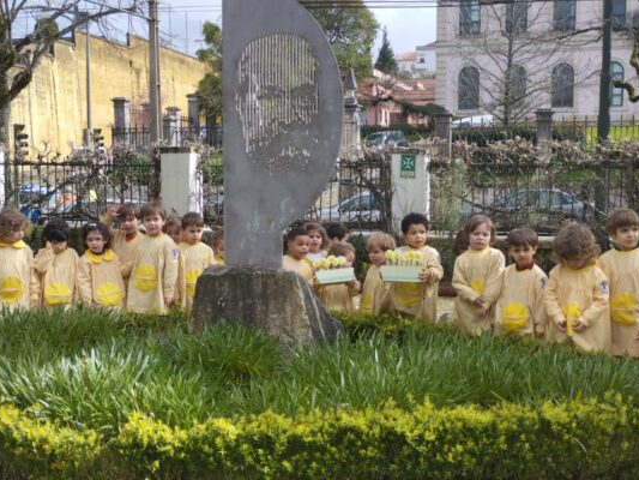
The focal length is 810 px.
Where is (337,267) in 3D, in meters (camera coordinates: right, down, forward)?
(0.13, 0.20, 5.97)

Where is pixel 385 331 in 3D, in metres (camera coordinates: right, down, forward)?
(0.48, 0.67, 5.88)

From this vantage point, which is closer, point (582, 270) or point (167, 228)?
point (582, 270)

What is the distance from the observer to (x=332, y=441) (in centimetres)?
346

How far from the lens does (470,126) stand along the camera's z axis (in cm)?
2687

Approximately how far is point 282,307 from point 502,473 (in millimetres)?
2076

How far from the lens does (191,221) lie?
7373 mm

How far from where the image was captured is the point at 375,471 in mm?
3473

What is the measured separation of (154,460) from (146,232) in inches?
156

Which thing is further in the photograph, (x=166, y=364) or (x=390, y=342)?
(x=390, y=342)

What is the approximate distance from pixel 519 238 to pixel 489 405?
2102mm

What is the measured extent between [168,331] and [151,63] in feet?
49.5

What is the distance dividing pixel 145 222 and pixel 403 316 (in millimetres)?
2397

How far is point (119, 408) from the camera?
3.67 metres

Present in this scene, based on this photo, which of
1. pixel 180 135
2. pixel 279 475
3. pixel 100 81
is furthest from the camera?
pixel 100 81

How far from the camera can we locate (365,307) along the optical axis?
6980 millimetres

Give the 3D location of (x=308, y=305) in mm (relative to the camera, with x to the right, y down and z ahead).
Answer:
(-72, 433, 5355)

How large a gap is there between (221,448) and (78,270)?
13.2 feet

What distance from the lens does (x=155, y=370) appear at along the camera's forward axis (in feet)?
13.7

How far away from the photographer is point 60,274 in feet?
22.8

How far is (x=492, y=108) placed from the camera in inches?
1093

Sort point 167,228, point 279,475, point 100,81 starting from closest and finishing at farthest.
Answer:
point 279,475 → point 167,228 → point 100,81

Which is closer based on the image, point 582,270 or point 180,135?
point 582,270
